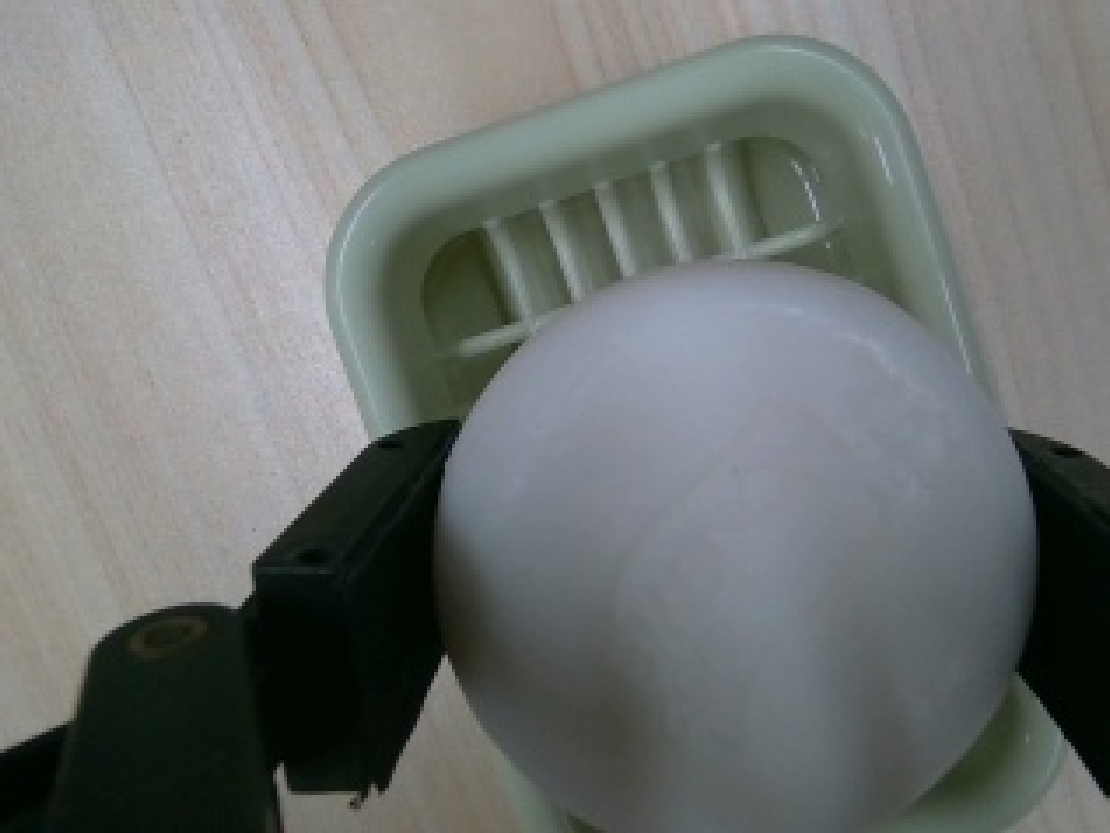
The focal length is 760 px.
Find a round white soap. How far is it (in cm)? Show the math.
Pixel: (737, 544)
Endpoints: (439, 547), (1034, 547)
Span in the image = 1034 - 439 = 595 px
Physical span ≈ 6.0 cm
Distance from the camera = focal length * physical span / span in the image = 760 * 6.0 / 595 = 7.7 cm
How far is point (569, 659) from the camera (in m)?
0.07
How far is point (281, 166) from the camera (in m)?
0.13
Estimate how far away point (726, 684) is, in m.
0.07
